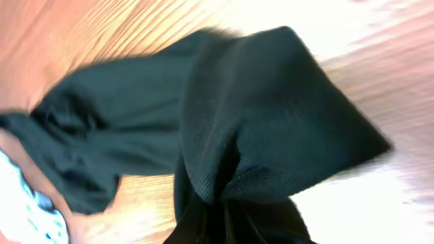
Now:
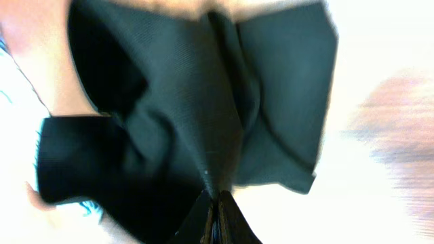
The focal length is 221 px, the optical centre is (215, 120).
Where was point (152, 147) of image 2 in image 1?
[84, 171]
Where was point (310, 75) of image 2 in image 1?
[167, 102]
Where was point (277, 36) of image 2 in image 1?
[142, 80]
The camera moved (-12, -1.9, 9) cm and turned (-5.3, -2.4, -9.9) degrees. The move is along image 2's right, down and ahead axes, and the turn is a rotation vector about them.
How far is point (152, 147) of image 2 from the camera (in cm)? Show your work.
Same point in image 1: (84, 171)
Lens distortion: small
With the camera's turn undone = (84, 171) rotated by (5.3, 2.4, 9.9) degrees = (93, 128)
Disparity in x = 93 − 152 = -59 px
Pixels from centre = 93 − 215 = -122 px
Depth = (focal length × move right − pixels from centre × move ahead) / disparity = (221 × (-12) − (-122) × 9) / (-59) = (-2652 − (-1098)) / (-59) = -1554 / (-59) = 26.3 cm
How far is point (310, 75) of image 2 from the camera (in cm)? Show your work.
Same point in image 1: (167, 102)
Lens distortion: small
With the camera's turn undone = (167, 102) rotated by (5.3, 2.4, 9.9) degrees = (182, 74)
Disparity in x = 182 − 310 = -128 px
Pixels from centre = 182 − 215 = -33 px
Depth = (focal length × move right − pixels from centre × move ahead) / disparity = (221 × (-12) − (-33) × 9) / (-128) = (-2652 − (-297)) / (-128) = -2355 / (-128) = 18.4 cm
